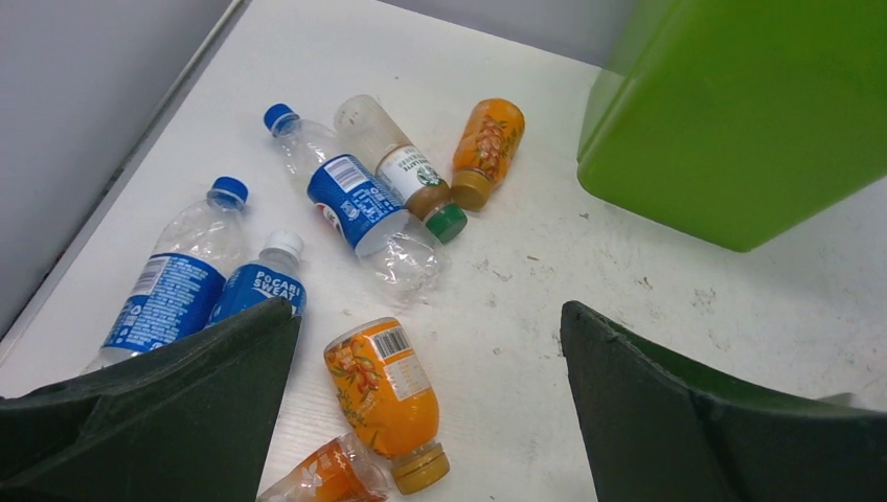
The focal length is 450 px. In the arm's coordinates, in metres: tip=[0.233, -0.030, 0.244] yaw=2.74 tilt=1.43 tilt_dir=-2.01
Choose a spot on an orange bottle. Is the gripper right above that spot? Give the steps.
Orange bottle: pixel (386, 396)
Going straight down, the gripper lands at: (378, 419)
Error right in the picture ≈ 0.004 m
Error up in the picture ≈ 0.014 m
Picture right, in the arm's axes = (cos(yaw), sin(yaw)) = (cos(2.74), sin(2.74)) = (-0.920, 0.391)
Picture up, in the arm's axes = (-sin(yaw), cos(yaw)) = (-0.391, -0.920)
Move = error right × picture right + error up × picture up = 0.004 × (-0.920, 0.391) + 0.014 × (-0.391, -0.920) = (-0.009, -0.011) m
Target = tip + move = (0.233, -0.030) + (-0.009, -0.011) = (0.224, -0.041) m
Length of the move = √((-0.009)² + (-0.011)²) = 0.014 m
Lined up (within 0.02 m)? 0.014 < 0.02, so yes
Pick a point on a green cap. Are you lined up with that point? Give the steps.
Green cap: pixel (448, 220)
Going straight down, the gripper lands at: (378, 419)
Error right in the picture ≈ 0.050 m
Error up in the picture ≈ 0.179 m
Picture right, in the arm's axes = (cos(yaw), sin(yaw)) = (cos(2.74), sin(2.74)) = (-0.920, 0.391)
Picture up, in the arm's axes = (-sin(yaw), cos(yaw)) = (-0.391, -0.920)
Move = error right × picture right + error up × picture up = 0.050 × (-0.920, 0.391) + 0.179 × (-0.391, -0.920) = (-0.116, -0.145) m
Target = tip + move = (0.233, -0.030) + (-0.116, -0.145) = (0.117, -0.175) m
Length of the move = √((-0.116)² + (-0.145)²) = 0.186 m
Lined up (within 0.02 m)? 0.186 ≥ 0.02, so no
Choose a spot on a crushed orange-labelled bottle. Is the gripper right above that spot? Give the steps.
Crushed orange-labelled bottle: pixel (337, 476)
Going straight down, the gripper lands at: (378, 419)
Error right in the picture ≈ -0.023 m
Error up in the picture ≈ -0.038 m
Picture right, in the arm's axes = (cos(yaw), sin(yaw)) = (cos(2.74), sin(2.74)) = (-0.920, 0.391)
Picture up, in the arm's axes = (-sin(yaw), cos(yaw)) = (-0.391, -0.920)
Move = error right × picture right + error up × picture up = -0.023 × (-0.920, 0.391) + (-0.038) × (-0.391, -0.920) = (0.036, 0.026) m
Target = tip + move = (0.233, -0.030) + (0.036, 0.026) = (0.269, -0.004) m
Length of the move = √(0.036² + 0.026²) = 0.044 m
Lined up (within 0.02 m)? 0.044 ≥ 0.02, so no
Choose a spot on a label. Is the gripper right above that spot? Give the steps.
Label: pixel (177, 290)
Going straight down, the gripper lands at: (378, 419)
Error right in the picture ≈ -0.150 m
Error up in the picture ≈ 0.081 m
Picture right, in the arm's axes = (cos(yaw), sin(yaw)) = (cos(2.74), sin(2.74)) = (-0.920, 0.391)
Picture up, in the arm's axes = (-sin(yaw), cos(yaw)) = (-0.391, -0.920)
Move = error right × picture right + error up × picture up = -0.150 × (-0.920, 0.391) + 0.081 × (-0.391, -0.920) = (0.106, -0.133) m
Target = tip + move = (0.233, -0.030) + (0.106, -0.133) = (0.339, -0.163) m
Length of the move = √(0.106² + (-0.133)²) = 0.170 m
Lined up (within 0.02 m)? 0.170 ≥ 0.02, so no
